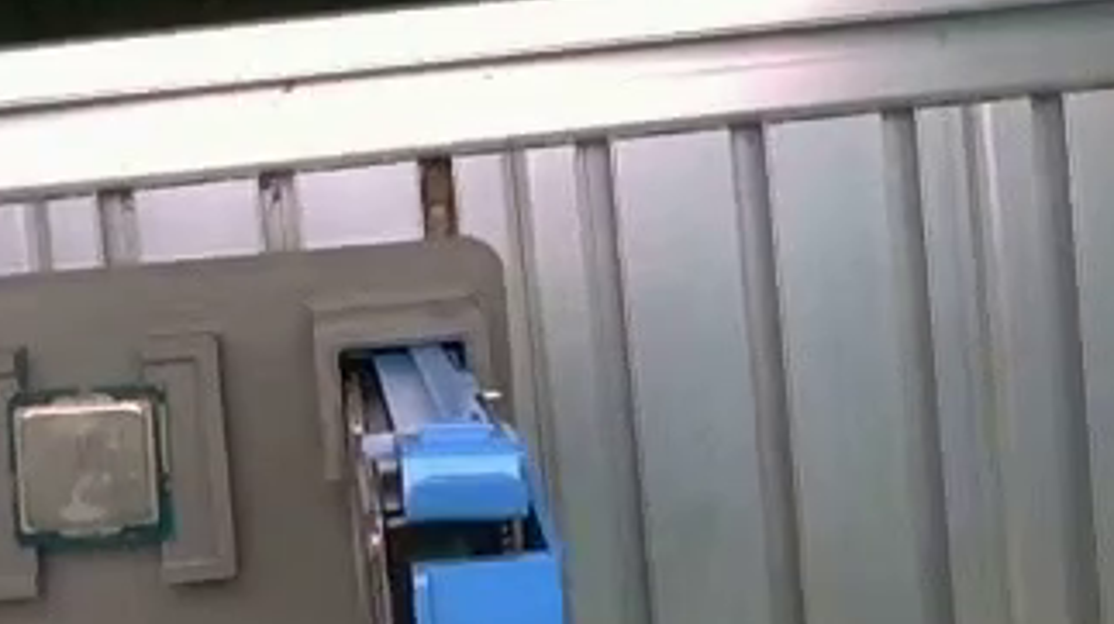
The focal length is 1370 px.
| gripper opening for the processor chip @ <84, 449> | 1.4 in |
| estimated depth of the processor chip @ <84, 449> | 12.7 in |
